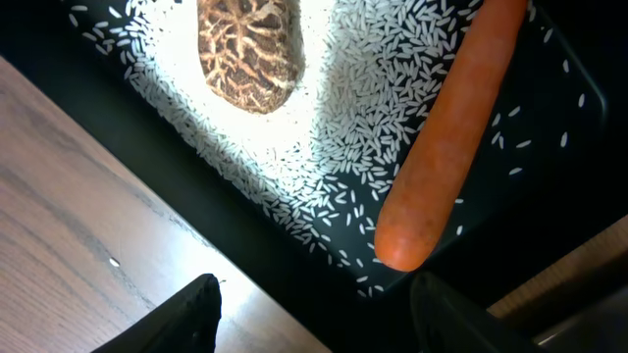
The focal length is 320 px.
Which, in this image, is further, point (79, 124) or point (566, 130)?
point (566, 130)

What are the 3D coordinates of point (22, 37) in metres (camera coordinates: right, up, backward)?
(-0.122, 0.058, -0.131)

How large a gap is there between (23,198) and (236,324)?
0.476 ft

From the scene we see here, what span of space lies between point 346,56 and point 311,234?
0.096 metres

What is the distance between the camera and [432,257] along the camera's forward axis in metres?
0.181

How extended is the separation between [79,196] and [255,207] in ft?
0.335

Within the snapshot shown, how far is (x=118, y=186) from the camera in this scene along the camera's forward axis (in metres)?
0.178

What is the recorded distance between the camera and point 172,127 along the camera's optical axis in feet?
0.536

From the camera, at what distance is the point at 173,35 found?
0.151 m

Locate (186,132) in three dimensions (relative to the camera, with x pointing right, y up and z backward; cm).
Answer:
(-6.7, 2.3, -16.4)

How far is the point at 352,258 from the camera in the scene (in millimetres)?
183

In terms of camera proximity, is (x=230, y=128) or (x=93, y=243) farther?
(x=93, y=243)

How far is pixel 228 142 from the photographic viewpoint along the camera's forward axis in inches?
6.49

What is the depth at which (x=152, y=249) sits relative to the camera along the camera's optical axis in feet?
0.619

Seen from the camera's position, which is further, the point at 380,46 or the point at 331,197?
the point at 331,197

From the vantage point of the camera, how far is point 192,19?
0.149 m

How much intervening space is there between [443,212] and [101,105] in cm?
16.2
